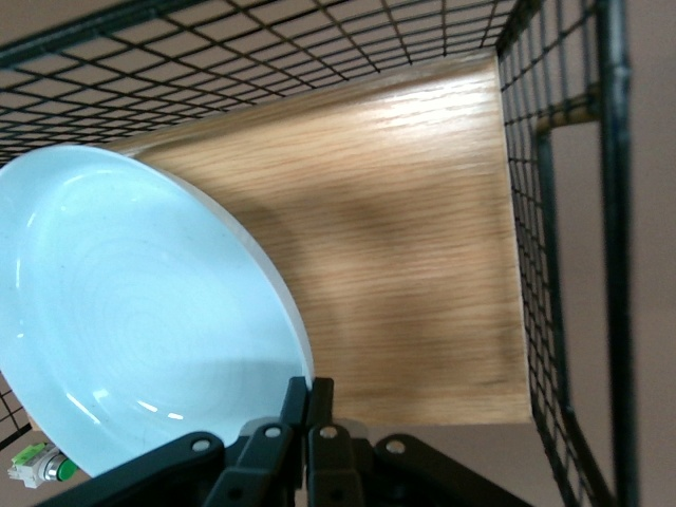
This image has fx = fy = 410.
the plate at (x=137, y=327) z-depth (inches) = 7.7
